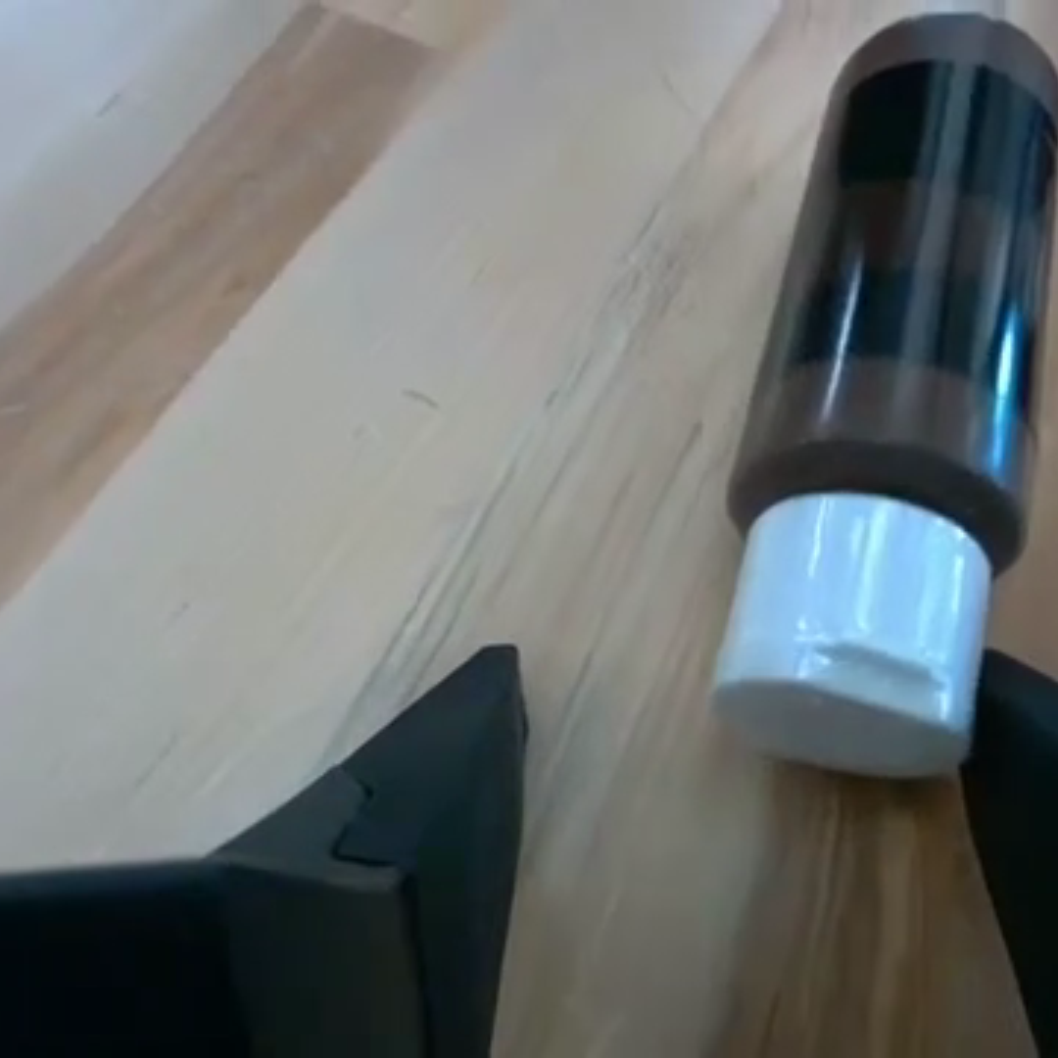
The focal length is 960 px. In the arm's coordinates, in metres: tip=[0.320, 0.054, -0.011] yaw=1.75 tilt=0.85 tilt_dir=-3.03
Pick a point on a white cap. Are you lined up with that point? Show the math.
White cap: at (853, 624)
Where the gripper would land if lowered vertically: (746, 704)
Gap right in the picture: about 0.006 m
Gap up in the picture: about -0.001 m
Picture right, in the arm's axes = (cos(yaw), sin(yaw)) = (cos(1.75), sin(1.75)) = (-0.178, 0.984)
Picture up, in the arm's axes = (-sin(yaw), cos(yaw)) = (-0.984, -0.178)
Move = gap right * picture right + gap up * picture up = 0.006 * (-0.178, 0.984) + (-0.001) * (-0.984, -0.178) = (0.000, 0.006) m
Goal = tip + move = (0.320, 0.054) + (0.000, 0.006) = (0.320, 0.060) m
Distance to move = sqrt(0.000^2 + 0.006^2) = 0.006 m
Lined up (within 0.02 m)? 0.006 < 0.02, so yes
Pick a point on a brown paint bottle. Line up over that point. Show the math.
Brown paint bottle: at (894, 280)
Where the gripper would land if lowered vertically: (746, 704)
Gap right in the picture: about 0.013 m
Gap up in the picture: about 0.038 m
Picture right, in the arm's axes = (cos(yaw), sin(yaw)) = (cos(1.75), sin(1.75)) = (-0.178, 0.984)
Picture up, in the arm's axes = (-sin(yaw), cos(yaw)) = (-0.984, -0.178)
Move = gap right * picture right + gap up * picture up = 0.013 * (-0.178, 0.984) + 0.038 * (-0.984, -0.178) = (-0.040, 0.006) m
Goal = tip + move = (0.320, 0.054) + (-0.040, 0.006) = (0.280, 0.060) m
Distance to move = sqrt((-0.040)^2 + 0.006^2) = 0.040 m
Lined up before the move (within 0.02 m)? 0.040 >= 0.02, so no
